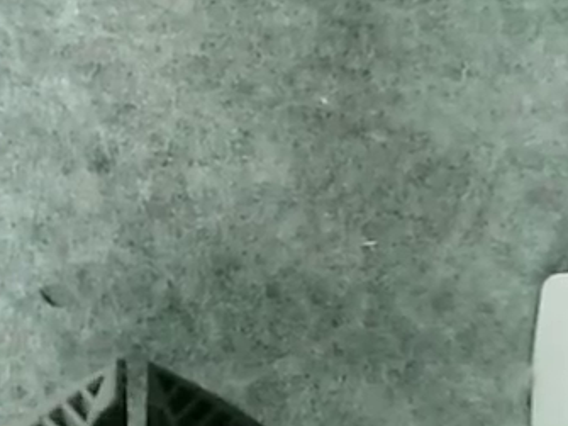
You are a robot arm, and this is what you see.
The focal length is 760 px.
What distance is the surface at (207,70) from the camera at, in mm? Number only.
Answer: 151
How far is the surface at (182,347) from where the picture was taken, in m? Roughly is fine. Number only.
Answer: 0.15
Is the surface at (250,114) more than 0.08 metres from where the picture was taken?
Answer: Yes
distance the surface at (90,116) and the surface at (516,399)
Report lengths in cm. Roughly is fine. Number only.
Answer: 10
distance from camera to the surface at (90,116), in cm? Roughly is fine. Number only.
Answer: 14
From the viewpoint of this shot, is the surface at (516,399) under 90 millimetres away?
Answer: No
